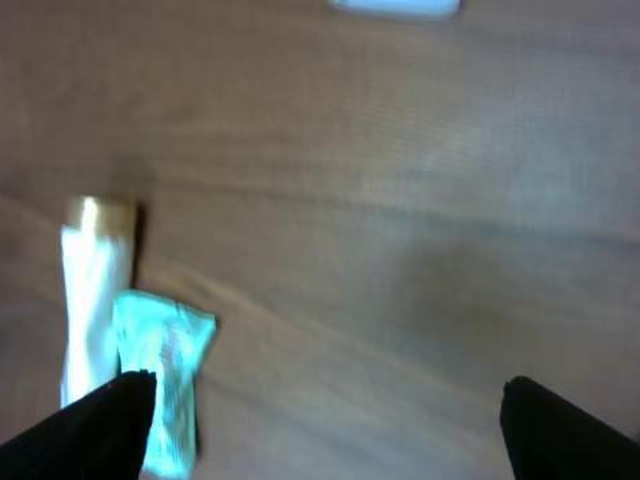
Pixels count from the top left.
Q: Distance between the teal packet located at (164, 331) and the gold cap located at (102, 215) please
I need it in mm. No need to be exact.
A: 95
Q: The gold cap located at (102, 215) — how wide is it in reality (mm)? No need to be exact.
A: 27
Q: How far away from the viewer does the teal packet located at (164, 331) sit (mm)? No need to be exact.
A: 315
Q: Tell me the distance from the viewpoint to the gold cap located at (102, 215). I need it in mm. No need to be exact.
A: 308
